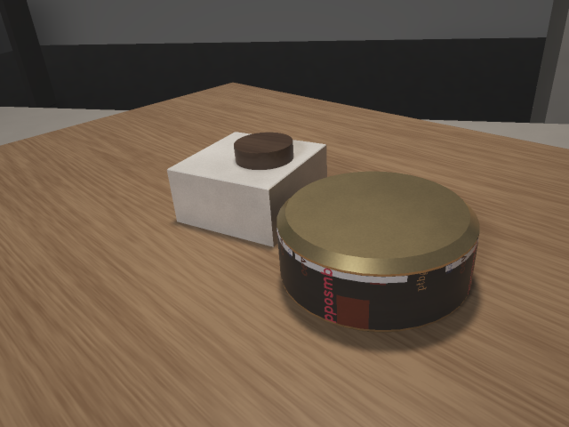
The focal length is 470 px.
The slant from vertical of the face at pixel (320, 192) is 90 deg.
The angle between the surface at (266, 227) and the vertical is 0 deg.
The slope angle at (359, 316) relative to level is 90 deg.
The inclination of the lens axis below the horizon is 29 deg.
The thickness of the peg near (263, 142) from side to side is 3.3 centimetres.
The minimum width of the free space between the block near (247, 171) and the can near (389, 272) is 1.2 centimetres.
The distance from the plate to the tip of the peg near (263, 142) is 1.0 centimetres.
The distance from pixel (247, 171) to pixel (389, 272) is 10.9 centimetres.
